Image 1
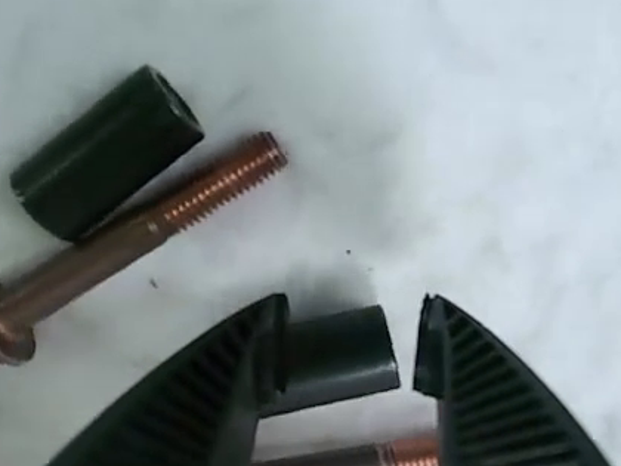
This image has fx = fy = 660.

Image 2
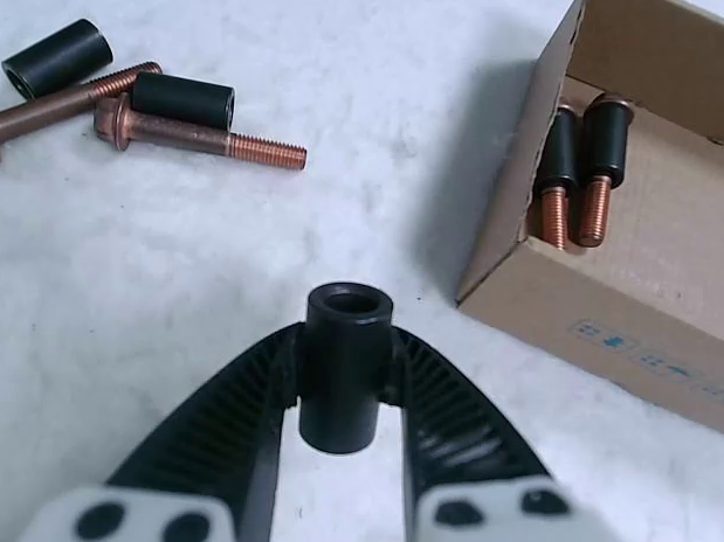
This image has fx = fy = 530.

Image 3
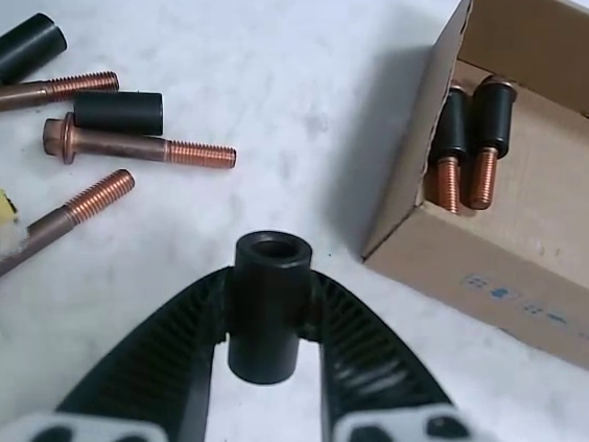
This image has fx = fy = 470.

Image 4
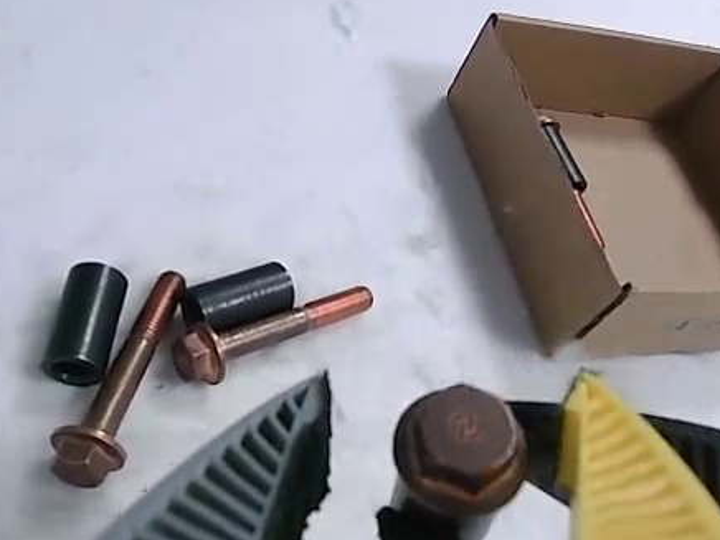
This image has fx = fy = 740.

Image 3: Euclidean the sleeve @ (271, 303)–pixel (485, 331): 111 millimeters.
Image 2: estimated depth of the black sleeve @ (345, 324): 114 millimeters.
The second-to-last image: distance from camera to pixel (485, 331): 189 millimeters.
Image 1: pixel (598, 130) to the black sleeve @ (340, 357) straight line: 71 millimeters.
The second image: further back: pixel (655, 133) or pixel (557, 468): Pixel (655, 133).
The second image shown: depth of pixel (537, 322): 169 millimeters.
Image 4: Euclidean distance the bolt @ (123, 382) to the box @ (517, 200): 170 millimeters.
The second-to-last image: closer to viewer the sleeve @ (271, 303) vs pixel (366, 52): The sleeve @ (271, 303).
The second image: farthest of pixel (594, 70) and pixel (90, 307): Pixel (594, 70).
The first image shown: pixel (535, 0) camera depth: 134 millimeters.
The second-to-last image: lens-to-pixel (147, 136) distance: 191 millimeters.
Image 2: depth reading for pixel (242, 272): 183 millimeters.
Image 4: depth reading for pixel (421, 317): 278 millimeters.
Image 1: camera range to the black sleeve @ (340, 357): 128 millimeters.
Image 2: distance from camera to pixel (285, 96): 226 millimeters.
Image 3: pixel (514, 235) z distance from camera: 217 millimeters.
